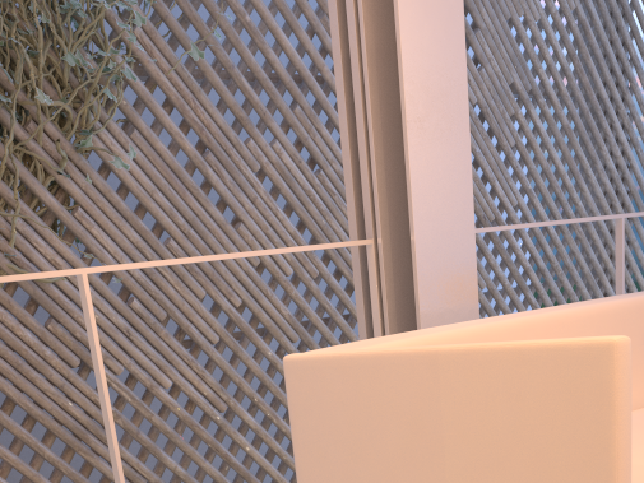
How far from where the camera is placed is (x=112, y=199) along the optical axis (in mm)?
3424

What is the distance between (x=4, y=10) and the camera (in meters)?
3.28

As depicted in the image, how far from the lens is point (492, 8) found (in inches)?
193

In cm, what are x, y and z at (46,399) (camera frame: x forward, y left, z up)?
(314, 80, -42)

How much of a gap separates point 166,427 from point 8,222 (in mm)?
743

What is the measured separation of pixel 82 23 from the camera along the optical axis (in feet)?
11.1

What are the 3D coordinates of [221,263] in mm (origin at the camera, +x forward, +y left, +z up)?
(3702, 326, -68)

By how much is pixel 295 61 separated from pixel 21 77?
1.12 metres

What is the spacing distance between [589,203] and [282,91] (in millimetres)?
1934

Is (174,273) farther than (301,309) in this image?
No

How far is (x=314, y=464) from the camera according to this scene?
4.44 ft

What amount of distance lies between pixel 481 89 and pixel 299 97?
3.46 feet

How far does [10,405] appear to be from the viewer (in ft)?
10.2

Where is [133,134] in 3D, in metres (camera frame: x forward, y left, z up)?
(3.51, 0.55, 0.28)

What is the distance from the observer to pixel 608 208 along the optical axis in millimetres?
5516

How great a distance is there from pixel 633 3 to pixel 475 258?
4041mm

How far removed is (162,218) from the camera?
3.55 m

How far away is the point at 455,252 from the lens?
1.98m

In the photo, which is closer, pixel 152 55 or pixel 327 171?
pixel 152 55

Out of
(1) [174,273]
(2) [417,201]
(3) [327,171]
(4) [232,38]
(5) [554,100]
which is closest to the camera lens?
(2) [417,201]

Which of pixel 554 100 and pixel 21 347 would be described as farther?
pixel 554 100

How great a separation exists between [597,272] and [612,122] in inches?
25.4

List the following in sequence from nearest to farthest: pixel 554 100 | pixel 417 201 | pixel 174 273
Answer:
pixel 417 201 < pixel 174 273 < pixel 554 100
